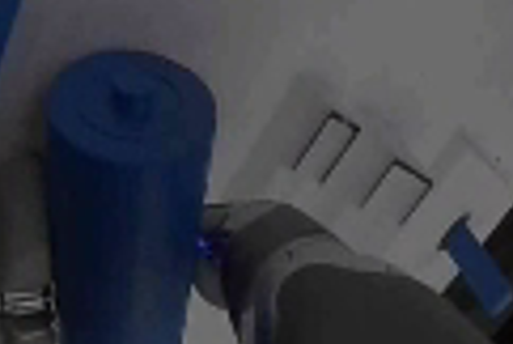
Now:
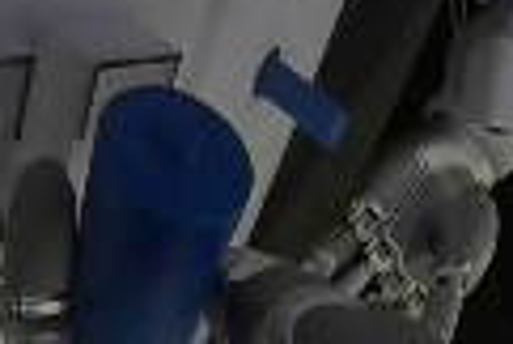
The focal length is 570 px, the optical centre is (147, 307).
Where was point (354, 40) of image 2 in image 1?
[507, 242]
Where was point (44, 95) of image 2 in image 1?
[345, 153]
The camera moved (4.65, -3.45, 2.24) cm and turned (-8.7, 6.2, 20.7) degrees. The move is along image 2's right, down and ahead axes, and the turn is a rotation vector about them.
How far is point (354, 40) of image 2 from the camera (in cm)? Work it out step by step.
Match in image 1: (507, 242)
Lens distortion: too large to triangulate
Depth ≈ 37.1 cm
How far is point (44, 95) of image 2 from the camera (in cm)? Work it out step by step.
Match in image 1: (345, 153)
Lens distortion: too large to triangulate
Depth ≈ 13.6 cm
